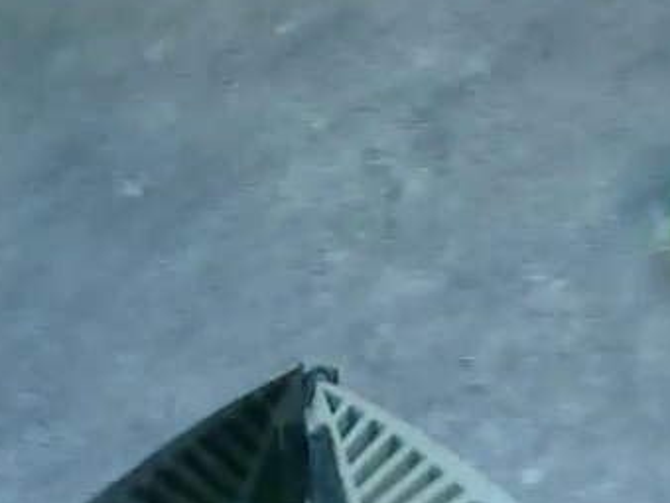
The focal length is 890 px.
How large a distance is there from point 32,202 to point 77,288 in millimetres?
28

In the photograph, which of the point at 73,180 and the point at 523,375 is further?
the point at 73,180

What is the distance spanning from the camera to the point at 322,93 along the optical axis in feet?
0.744

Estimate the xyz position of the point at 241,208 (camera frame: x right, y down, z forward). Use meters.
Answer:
(-0.025, -0.011, 0.233)

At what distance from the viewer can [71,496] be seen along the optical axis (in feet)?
0.813

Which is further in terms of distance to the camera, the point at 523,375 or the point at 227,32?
the point at 227,32

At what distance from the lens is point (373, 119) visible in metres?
0.223

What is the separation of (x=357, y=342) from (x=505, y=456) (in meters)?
0.045

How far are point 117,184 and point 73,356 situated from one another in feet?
0.162

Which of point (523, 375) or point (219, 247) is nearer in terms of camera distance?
point (523, 375)

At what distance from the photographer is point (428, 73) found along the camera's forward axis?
21.9 cm

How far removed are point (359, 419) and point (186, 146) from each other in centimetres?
14.1

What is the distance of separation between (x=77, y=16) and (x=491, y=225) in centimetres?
12.7

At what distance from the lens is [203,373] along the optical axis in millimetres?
236

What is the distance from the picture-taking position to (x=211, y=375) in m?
0.236

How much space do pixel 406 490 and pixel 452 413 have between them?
0.413 ft

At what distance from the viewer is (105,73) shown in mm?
244

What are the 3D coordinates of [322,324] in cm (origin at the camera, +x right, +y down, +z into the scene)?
(-0.3, 1.9, 22.7)

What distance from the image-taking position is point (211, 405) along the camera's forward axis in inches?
9.28

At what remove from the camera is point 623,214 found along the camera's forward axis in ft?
0.679

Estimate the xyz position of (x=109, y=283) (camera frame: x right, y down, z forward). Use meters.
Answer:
(-0.062, 0.009, 0.244)
